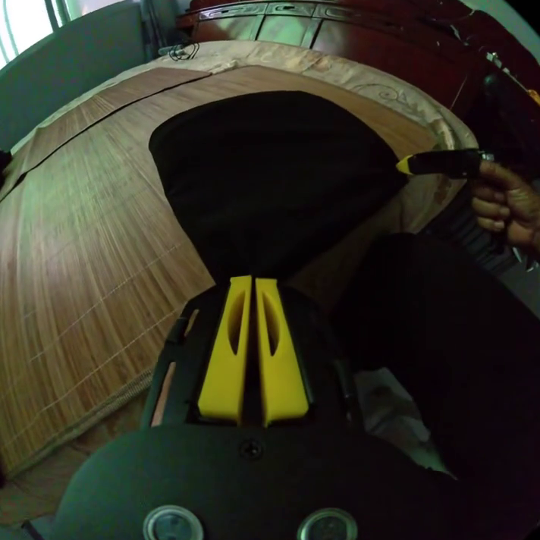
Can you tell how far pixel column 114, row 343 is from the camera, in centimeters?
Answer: 17.7
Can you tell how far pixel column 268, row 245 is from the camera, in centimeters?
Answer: 20.7
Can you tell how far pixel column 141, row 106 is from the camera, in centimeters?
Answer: 47.1
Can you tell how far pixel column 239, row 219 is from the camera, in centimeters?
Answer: 21.8
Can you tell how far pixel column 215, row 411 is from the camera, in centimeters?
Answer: 5.7
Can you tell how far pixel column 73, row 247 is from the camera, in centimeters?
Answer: 23.4
